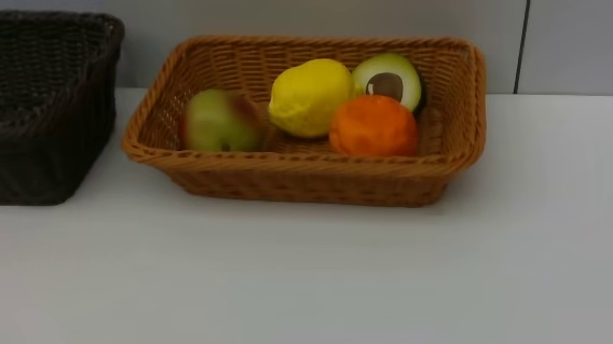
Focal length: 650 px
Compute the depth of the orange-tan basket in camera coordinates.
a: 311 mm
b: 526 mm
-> b
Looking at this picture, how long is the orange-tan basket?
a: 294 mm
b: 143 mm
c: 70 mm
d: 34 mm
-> a
